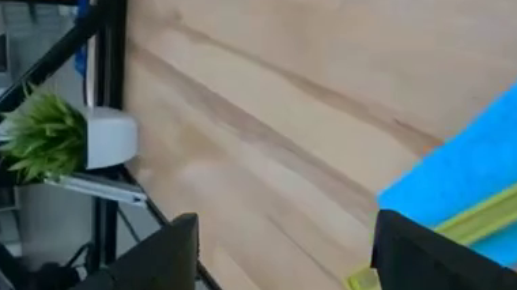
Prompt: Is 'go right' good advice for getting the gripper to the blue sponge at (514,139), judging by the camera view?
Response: yes

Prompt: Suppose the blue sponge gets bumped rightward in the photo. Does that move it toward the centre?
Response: no

